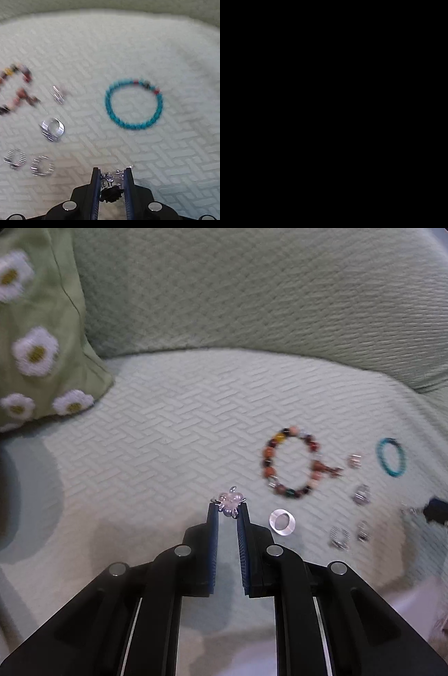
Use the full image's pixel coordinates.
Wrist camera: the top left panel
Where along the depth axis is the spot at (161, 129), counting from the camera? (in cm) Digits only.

17.4

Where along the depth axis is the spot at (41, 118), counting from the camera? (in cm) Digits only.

19.6

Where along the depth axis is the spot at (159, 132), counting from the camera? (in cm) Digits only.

17.4

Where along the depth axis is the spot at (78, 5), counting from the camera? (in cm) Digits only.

24.8

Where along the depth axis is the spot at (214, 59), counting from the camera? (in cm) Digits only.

19.0

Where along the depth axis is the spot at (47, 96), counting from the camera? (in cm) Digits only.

20.5

